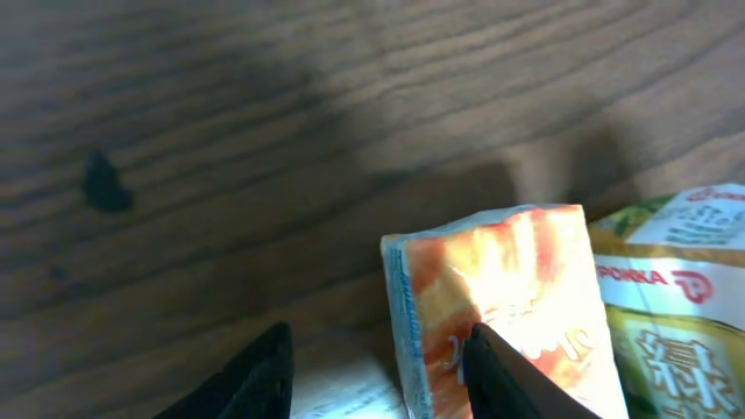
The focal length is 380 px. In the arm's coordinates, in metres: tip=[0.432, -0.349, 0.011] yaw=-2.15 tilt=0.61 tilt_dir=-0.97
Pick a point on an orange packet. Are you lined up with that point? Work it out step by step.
Orange packet: at (511, 279)
Going straight down, the gripper lands at: (358, 330)
Error right in the picture ~ 0.032 m
Error up in the picture ~ 0.017 m
Picture right, in the arm's axes = (cos(yaw), sin(yaw)) = (cos(-2.15), sin(-2.15)) = (-0.547, -0.837)
Picture up, in the arm's axes = (-sin(yaw), cos(yaw)) = (0.837, -0.547)
Move = error right * picture right + error up * picture up = 0.032 * (-0.547, -0.837) + 0.017 * (0.837, -0.547) = (-0.003, -0.036) m
New position = tip + move = (0.432, -0.349) + (-0.003, -0.036) = (0.429, -0.385) m
Length of the move = sqrt((-0.003)**2 + (-0.036)**2) = 0.036 m
Lined up (within 0.02 m)? 0.036 >= 0.02, so no
